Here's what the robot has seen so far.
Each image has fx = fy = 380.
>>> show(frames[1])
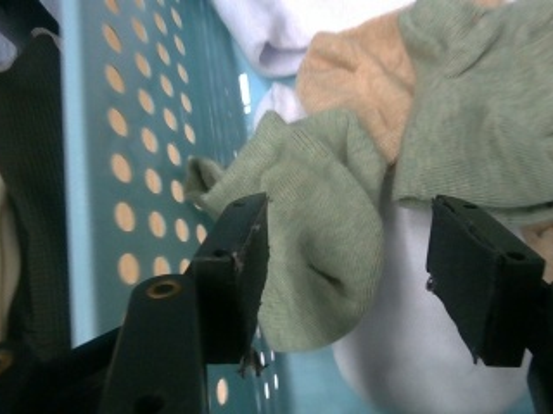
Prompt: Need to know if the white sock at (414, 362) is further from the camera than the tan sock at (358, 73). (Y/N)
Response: N

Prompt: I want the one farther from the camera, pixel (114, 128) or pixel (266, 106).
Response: Pixel (266, 106) is further.

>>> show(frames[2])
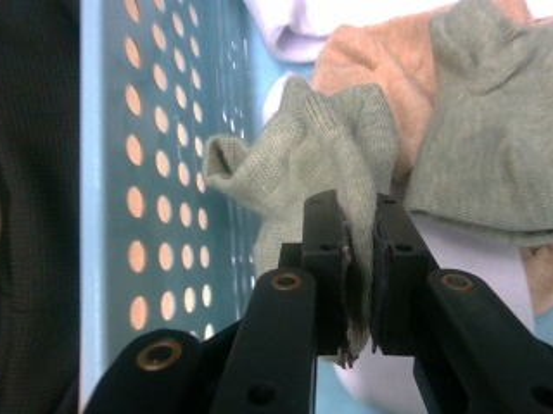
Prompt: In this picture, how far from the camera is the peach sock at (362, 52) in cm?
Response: I'd say 15.3 cm.

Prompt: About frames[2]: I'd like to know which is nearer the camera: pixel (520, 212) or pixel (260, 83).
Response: The closer one is pixel (520, 212).

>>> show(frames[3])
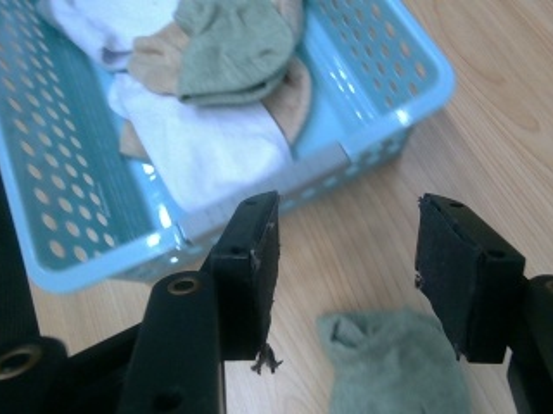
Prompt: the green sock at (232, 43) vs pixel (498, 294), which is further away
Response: Probably the green sock at (232, 43).

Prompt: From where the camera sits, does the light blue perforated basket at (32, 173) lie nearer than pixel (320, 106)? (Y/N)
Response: Y

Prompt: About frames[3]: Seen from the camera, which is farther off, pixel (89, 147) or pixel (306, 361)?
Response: Pixel (89, 147), it's more distant.

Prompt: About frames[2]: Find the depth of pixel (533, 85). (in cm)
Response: I'd estimate 12.0 cm.

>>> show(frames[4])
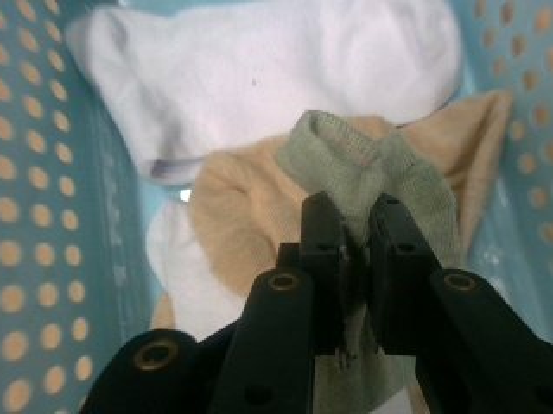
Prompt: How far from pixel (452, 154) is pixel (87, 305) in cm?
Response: 16.7 cm

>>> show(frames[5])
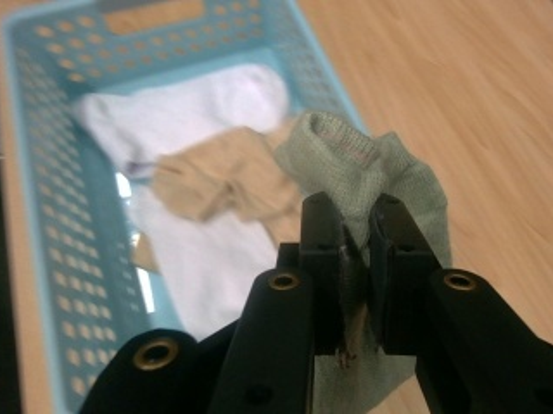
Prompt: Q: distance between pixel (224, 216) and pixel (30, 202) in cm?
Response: Around 11.5 cm, point to point.

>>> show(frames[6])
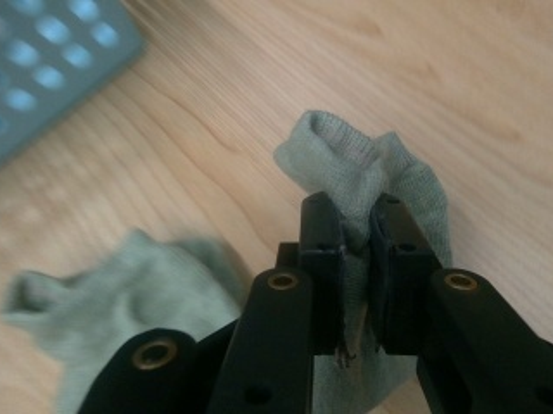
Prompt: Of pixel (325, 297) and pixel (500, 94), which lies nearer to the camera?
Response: pixel (325, 297)

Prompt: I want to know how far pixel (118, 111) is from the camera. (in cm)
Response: Pixel (118, 111) sits about 18.7 cm away.

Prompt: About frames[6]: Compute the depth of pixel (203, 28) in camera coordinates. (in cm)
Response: Roughly 19.7 cm from the viewpoint.

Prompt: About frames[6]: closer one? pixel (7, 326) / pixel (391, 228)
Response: Pixel (391, 228) is closest.

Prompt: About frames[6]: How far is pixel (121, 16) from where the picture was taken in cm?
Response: 17.3 cm or so.

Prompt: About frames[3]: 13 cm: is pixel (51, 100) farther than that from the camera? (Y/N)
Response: Y

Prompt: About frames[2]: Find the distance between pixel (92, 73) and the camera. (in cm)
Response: The depth is 10.1 cm.

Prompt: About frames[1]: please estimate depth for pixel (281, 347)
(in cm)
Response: Looks like 13.7 cm.

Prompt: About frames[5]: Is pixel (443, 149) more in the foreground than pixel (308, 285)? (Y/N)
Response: N

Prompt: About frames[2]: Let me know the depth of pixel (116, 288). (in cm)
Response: It's roughly 9.7 cm from the lens.

